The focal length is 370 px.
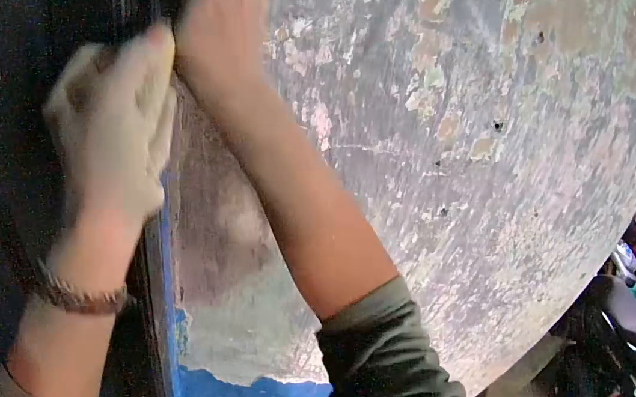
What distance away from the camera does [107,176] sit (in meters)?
0.159

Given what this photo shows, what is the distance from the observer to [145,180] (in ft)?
0.620

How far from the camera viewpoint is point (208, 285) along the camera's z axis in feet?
1.531

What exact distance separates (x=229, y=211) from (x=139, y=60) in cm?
24.3

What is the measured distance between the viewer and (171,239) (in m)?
0.418

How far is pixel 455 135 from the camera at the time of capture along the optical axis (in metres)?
0.332

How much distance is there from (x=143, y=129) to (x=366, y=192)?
0.240 m

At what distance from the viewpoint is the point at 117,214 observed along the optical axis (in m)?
0.173

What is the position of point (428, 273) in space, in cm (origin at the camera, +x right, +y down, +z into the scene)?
(13.9, 8.8, 43.6)

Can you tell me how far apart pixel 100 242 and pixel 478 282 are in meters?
0.433

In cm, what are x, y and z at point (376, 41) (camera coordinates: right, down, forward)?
(5.4, -12.7, 28.6)

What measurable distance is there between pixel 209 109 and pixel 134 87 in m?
0.063

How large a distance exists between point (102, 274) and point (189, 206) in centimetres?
22.2

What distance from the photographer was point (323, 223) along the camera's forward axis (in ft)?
0.842

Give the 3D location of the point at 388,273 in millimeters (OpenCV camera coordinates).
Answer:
(55, 56, 278)

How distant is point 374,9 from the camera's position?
27.0 cm

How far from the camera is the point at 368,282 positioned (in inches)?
10.57
